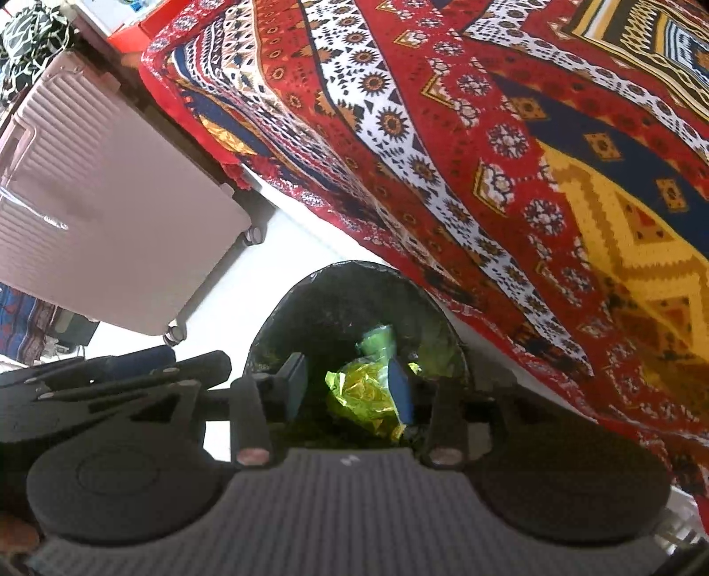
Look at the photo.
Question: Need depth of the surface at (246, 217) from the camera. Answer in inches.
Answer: 35.1 inches

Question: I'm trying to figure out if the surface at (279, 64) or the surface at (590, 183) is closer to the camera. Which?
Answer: the surface at (590, 183)

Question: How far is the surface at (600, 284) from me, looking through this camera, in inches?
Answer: 3.8 inches

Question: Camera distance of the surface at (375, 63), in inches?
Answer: 5.3 inches

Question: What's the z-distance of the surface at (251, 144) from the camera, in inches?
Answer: 11.7 inches

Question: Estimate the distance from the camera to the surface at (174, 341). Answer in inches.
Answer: 36.4 inches

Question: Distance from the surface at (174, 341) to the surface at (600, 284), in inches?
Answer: 42.0 inches

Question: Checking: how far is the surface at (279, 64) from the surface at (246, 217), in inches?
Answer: 30.6 inches

